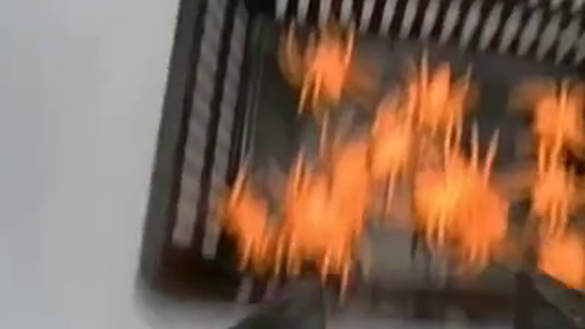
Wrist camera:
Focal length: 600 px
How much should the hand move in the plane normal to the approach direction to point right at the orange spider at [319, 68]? To line the gripper up with the orange spider at [319, 68] in its own frame, it should move 2.5 cm left and 3.0 cm up.
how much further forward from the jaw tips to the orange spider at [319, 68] 10.9 cm more.
